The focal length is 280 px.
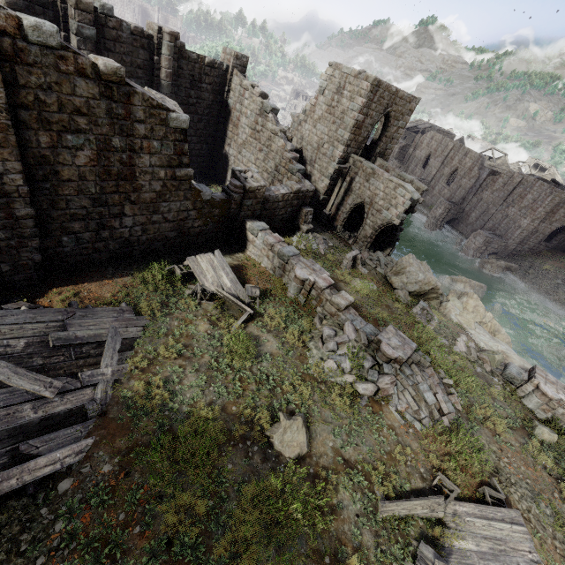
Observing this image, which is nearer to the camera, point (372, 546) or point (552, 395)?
point (372, 546)

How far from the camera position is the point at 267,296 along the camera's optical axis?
497 inches

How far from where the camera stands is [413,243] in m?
36.2

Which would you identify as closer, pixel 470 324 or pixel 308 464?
pixel 308 464

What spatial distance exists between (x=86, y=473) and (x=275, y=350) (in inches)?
235

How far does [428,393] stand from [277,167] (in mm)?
15259

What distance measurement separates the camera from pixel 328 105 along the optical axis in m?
20.2

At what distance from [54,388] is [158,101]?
865 centimetres

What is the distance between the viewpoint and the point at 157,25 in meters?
14.9

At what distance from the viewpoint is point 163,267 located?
38.5 ft

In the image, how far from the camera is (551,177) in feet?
244

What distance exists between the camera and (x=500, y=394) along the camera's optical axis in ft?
37.9

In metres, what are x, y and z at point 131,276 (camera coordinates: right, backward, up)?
(-5.96, -11.19, 0.23)

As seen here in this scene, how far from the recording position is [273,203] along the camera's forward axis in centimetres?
1603

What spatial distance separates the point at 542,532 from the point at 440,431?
3121mm

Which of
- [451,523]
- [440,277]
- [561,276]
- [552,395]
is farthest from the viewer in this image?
[561,276]

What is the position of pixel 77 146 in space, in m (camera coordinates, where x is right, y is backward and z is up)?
(-6.00, -8.26, 3.99)

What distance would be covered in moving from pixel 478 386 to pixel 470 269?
84.0ft

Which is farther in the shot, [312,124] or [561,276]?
[561,276]

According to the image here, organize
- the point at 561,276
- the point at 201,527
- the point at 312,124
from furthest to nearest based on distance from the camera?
the point at 561,276 > the point at 312,124 > the point at 201,527

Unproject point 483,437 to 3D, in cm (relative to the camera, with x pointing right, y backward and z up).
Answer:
(684, -962, -528)

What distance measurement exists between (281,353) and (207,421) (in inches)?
136

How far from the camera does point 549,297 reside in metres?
29.8
